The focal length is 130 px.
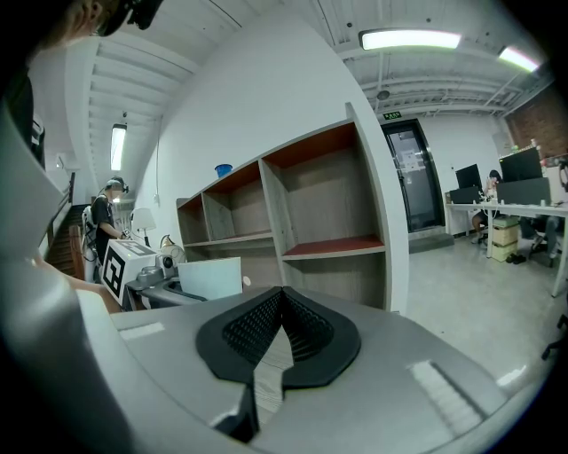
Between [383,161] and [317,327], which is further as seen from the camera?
[383,161]

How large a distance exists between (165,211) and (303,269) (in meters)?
1.435

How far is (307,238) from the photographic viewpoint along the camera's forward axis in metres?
0.439

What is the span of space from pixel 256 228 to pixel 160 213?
1.454 metres

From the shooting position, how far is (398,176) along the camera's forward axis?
2.226 metres

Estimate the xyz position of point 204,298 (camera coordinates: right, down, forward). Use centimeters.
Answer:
(-8.3, 7.7, 11.6)

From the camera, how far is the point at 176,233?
970mm

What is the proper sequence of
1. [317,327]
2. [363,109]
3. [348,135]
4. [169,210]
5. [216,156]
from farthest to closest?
[169,210] → [216,156] → [363,109] → [348,135] → [317,327]

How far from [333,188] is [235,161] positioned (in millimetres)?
444

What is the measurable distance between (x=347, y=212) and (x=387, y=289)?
229 millimetres

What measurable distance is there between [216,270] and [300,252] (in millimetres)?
243

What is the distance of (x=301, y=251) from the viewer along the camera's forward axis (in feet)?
1.153

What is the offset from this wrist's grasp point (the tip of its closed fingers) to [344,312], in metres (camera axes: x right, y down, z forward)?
(0.040, -0.004, -0.044)

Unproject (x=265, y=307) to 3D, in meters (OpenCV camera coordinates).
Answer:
(-0.013, 0.055, 0.080)

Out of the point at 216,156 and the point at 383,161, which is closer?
the point at 383,161

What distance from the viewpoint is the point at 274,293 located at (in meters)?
0.094

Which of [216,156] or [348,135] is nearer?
[348,135]

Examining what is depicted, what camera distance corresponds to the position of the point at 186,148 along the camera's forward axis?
2.581 ft

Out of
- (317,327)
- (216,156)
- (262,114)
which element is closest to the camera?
(317,327)

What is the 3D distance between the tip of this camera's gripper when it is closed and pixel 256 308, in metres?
0.037

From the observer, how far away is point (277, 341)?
34.1cm

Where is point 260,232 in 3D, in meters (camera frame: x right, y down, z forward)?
(-0.092, 0.034, 0.500)

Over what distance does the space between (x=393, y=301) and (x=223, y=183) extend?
0.713 m

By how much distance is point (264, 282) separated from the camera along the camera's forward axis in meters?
0.554

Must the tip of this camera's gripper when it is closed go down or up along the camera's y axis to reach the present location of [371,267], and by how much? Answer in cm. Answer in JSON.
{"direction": "down", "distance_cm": 8.0}

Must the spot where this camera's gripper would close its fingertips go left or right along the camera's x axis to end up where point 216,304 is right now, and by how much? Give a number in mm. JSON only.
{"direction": "left", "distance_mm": 32}

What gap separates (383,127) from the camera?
2.153 meters
